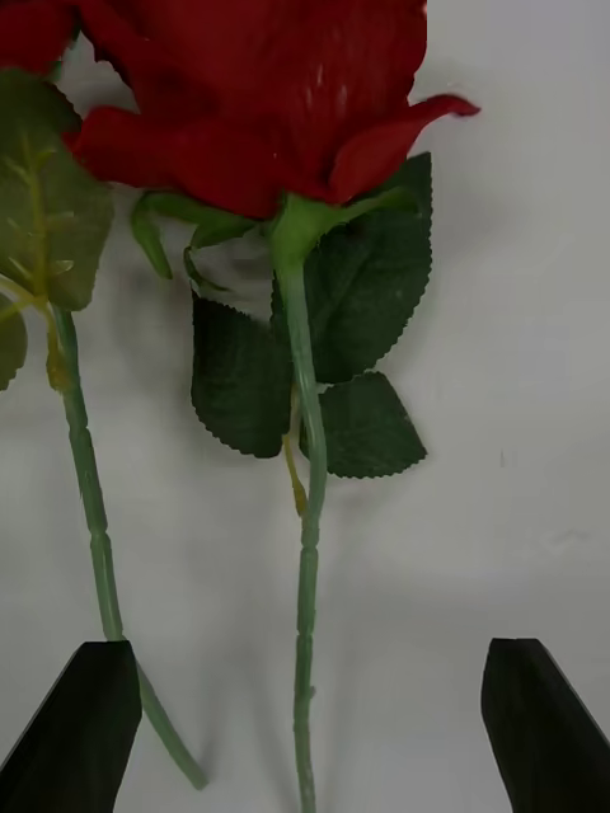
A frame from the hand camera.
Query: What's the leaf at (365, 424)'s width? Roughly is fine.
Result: 28 mm
